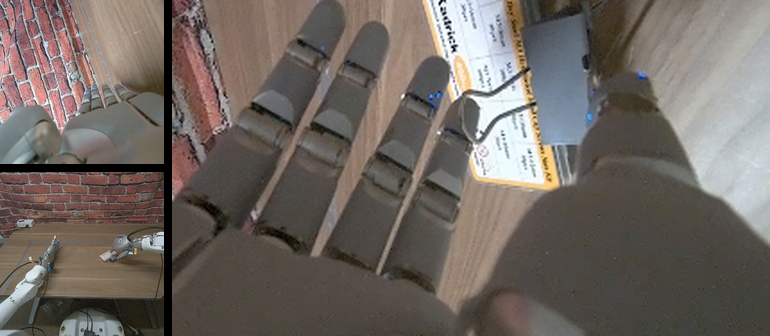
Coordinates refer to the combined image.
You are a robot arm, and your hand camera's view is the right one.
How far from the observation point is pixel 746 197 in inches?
7.81

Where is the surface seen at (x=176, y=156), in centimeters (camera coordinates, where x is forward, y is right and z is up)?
(50.2, -43.3, 1.6)

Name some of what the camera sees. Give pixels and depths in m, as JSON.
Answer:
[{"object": "yellow-and-white package", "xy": [484, 57], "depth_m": 0.221}]

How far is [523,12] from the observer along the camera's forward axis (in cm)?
19.8

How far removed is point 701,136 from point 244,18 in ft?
1.39

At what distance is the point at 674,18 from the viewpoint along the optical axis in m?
0.18

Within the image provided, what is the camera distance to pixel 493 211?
0.30m

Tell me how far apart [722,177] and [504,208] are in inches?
4.75

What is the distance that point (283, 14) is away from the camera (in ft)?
1.13

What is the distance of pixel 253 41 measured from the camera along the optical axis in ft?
1.34

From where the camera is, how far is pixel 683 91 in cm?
19.1

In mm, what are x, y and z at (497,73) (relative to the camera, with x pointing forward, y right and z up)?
(222, 11, 46)

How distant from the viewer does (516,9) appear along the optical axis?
19.9cm

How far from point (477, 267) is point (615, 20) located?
20.5 centimetres

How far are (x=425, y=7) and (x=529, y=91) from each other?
0.243 feet
